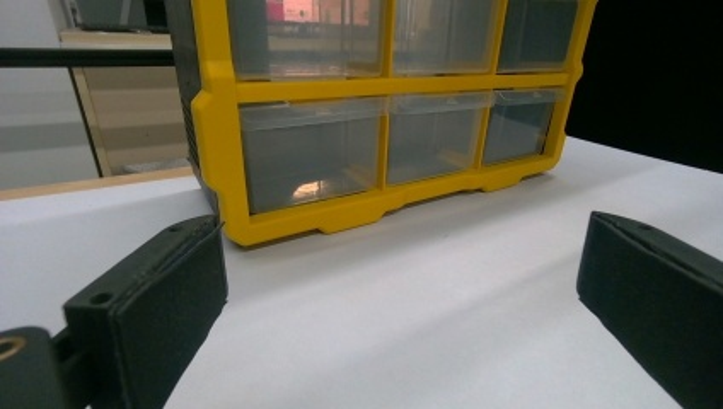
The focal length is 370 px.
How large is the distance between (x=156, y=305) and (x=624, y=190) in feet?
1.592

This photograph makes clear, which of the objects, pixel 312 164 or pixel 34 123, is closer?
pixel 312 164

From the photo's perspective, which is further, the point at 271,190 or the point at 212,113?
the point at 271,190

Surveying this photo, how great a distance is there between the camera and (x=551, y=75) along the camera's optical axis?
1.263ft

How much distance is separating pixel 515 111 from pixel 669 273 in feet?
1.175

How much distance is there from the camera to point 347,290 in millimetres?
239

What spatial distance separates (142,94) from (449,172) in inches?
49.21

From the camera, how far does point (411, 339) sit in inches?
7.96

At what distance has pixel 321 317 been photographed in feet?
0.708

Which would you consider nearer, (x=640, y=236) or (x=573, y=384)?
(x=640, y=236)

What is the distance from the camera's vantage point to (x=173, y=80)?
128.0cm

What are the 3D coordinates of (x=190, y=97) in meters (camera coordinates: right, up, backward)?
(-0.132, 0.082, -0.284)

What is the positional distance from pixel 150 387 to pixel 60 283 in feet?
0.769

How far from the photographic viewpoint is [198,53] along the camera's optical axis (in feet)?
0.724

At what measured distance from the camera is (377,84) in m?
0.278

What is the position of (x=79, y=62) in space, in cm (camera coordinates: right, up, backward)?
(-66.4, 33.6, -86.3)

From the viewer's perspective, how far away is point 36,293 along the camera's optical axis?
22.8 centimetres

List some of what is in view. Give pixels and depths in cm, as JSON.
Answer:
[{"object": "organizer", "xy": [341, 161], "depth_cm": 30.0}]
